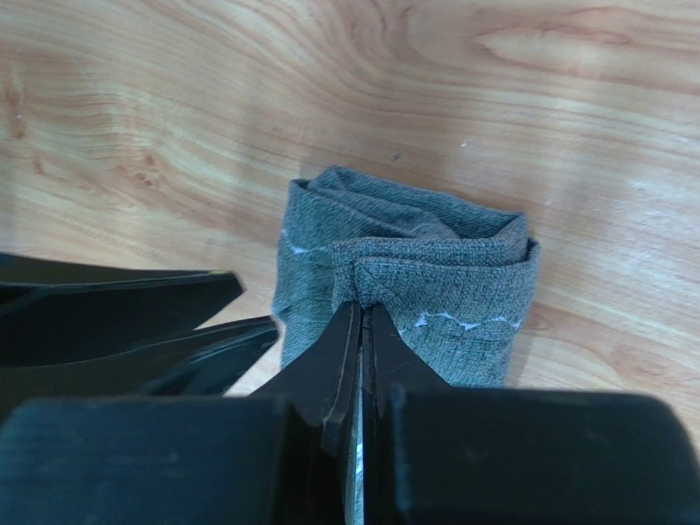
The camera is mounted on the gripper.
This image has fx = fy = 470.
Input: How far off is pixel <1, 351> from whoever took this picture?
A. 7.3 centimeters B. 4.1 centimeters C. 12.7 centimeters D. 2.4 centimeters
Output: C
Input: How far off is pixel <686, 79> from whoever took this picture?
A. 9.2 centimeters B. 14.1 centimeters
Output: B
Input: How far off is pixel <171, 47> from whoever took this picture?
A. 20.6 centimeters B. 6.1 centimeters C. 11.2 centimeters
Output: A
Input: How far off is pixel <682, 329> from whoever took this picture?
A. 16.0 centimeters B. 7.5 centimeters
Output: A
